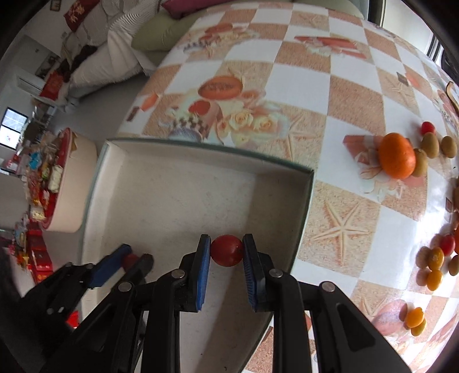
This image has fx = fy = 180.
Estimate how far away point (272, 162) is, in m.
0.109
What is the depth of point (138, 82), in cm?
113.9
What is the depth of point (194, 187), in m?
0.153
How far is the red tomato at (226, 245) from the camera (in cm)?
12.4
